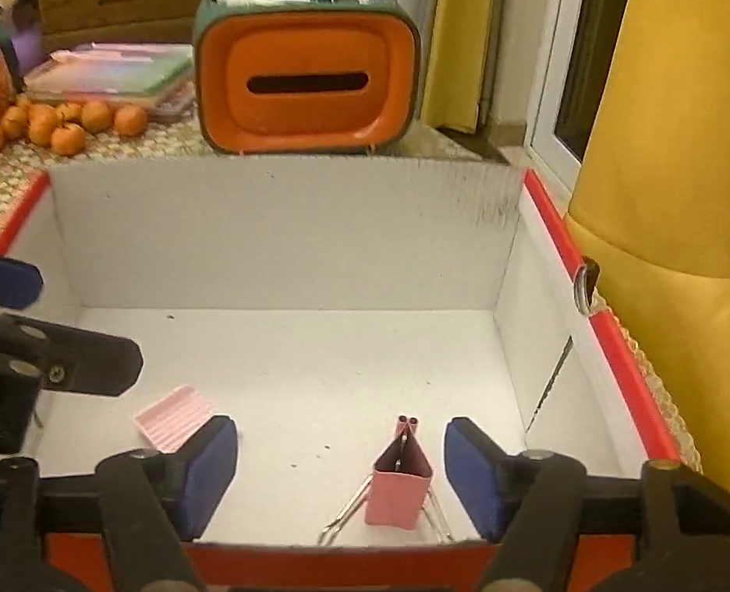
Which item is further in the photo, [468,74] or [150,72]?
[468,74]

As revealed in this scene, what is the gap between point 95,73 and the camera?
0.567 m

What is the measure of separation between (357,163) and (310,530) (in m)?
0.190

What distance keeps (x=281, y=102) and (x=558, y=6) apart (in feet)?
3.987

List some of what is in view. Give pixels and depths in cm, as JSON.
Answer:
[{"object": "pink binder clip", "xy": [399, 478], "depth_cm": 23.2}, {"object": "white box", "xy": [277, 213], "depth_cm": 32.3}, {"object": "orange-faced organiser", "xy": [308, 85], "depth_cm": 46.7}]

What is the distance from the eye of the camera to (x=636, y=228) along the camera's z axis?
0.423 meters

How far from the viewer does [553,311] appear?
0.911 ft

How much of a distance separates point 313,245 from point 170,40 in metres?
1.462

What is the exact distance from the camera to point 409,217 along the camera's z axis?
1.086ft

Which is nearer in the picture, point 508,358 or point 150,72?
point 508,358

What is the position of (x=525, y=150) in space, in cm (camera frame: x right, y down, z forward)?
(47.4, -42.7, 163.2)

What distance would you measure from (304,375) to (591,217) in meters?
0.287

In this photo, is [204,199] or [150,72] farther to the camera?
[150,72]

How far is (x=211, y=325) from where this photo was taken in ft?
1.167

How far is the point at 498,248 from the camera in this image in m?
0.347

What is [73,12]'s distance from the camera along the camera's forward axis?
1.401m

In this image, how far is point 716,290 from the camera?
0.389 meters

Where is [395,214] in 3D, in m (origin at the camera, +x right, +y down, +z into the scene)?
(0.018, -0.046, 0.329)
